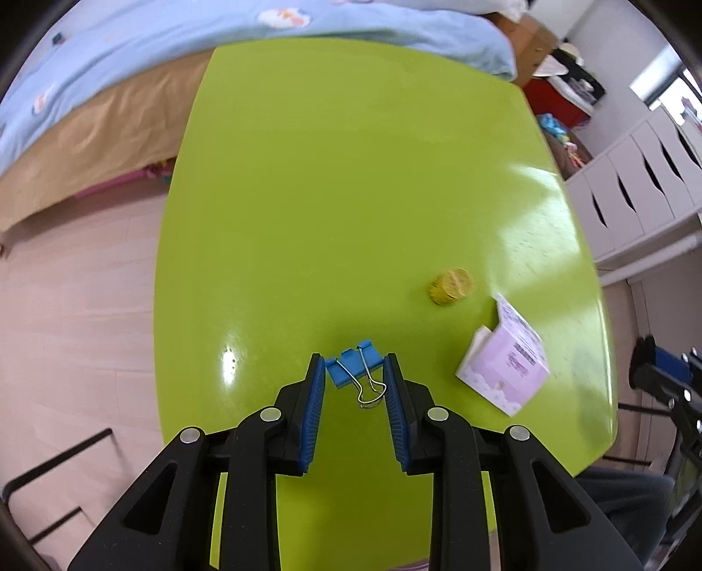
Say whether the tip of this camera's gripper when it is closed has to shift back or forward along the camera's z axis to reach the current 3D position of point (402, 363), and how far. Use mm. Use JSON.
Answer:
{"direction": "forward", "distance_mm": 31}

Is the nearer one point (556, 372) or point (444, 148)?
point (556, 372)

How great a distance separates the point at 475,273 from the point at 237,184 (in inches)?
7.44

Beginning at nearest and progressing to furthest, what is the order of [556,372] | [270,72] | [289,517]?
[289,517] → [556,372] → [270,72]

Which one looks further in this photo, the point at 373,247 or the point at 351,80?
the point at 351,80

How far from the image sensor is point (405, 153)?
206 mm

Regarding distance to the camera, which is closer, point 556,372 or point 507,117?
point 556,372

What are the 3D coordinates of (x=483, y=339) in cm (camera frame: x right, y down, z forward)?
(8.7, 2.8, 16.7)

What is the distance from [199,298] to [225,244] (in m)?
0.039

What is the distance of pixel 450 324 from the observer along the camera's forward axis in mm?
173

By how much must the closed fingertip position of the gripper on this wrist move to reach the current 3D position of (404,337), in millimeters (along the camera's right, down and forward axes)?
(31, -10, 35)

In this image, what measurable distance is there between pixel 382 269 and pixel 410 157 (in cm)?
11.0

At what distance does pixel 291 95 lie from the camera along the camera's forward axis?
0.671ft

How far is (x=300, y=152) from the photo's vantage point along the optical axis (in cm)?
18.8

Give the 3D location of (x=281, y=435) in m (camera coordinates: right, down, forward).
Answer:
(-0.022, 0.042, 0.073)

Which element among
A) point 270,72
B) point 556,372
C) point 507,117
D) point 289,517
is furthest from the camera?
point 507,117

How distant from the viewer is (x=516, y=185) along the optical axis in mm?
228

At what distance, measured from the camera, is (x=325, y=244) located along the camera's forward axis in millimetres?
172

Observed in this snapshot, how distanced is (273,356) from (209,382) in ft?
0.145

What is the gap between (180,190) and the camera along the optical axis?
6.54 inches

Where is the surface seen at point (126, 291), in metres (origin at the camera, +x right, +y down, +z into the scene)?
(-0.542, -0.015, 0.472)

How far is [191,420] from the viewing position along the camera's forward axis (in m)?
0.131

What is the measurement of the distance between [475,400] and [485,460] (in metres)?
0.110

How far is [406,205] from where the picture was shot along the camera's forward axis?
0.626ft

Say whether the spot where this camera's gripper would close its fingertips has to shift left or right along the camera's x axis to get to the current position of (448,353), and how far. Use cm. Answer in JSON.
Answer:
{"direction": "right", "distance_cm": 6.2}

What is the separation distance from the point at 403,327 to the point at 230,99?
0.875 ft

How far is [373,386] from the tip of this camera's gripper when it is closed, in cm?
1.6
